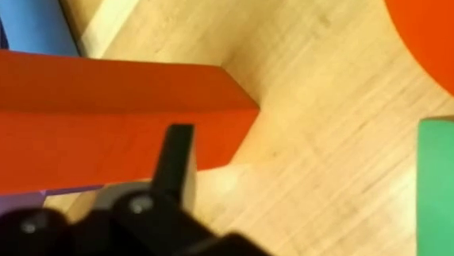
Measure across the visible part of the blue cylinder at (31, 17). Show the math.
Actual size ≈ 3.7 cm
Edge pixels: (3, 29), (60, 6)
Size in pixels = √((60 - 3)² + (29 - 6)²) = 61 px
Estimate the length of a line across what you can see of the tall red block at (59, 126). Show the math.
Actual size ≈ 4.8 cm
Edge pixels: (59, 56), (59, 188)
Size in pixels = 188 - 56 = 132 px
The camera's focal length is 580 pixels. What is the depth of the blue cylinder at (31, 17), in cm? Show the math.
Depth = focal length × actual size / size in pixels = 580 × 3.7 / 61 = 35.2 cm
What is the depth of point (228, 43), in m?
0.286
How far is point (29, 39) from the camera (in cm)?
35.3
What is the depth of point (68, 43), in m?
0.362
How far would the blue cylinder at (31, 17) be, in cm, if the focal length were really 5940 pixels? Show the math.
Depth = focal length × actual size / size in pixels = 5940 × 3.7 / 61 = 360.3 cm
